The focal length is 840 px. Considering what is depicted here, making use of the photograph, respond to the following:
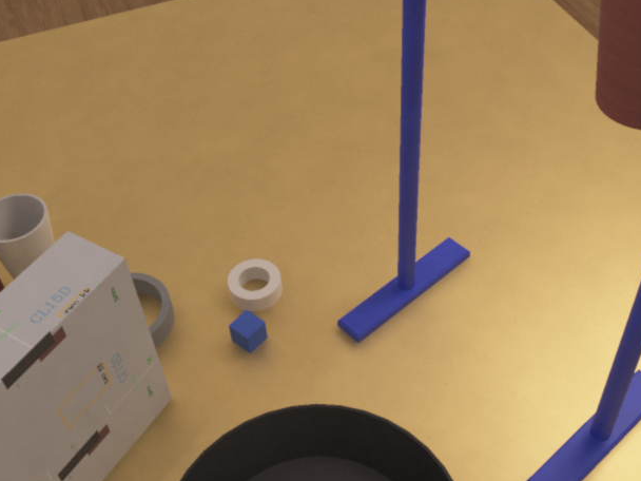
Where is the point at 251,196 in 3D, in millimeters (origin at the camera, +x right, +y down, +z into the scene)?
(-79, -50, 961)

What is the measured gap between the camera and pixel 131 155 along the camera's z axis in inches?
40.24

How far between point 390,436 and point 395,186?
0.344 m

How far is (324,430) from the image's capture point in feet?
2.364

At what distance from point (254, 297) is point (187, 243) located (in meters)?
0.127

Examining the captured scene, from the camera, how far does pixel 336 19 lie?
1202 mm

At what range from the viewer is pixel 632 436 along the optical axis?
729 mm

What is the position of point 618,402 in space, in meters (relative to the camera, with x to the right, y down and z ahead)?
(0.237, 0.129, 0.670)

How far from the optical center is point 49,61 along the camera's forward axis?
3.835 ft

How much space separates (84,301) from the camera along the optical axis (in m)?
0.615

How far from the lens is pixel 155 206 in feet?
3.147

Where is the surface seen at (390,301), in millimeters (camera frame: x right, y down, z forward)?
(69, 60, 831)

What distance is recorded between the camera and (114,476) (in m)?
0.731

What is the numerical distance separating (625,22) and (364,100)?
599mm

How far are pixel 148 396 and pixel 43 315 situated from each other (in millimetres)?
168

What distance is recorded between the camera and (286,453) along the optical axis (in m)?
0.725
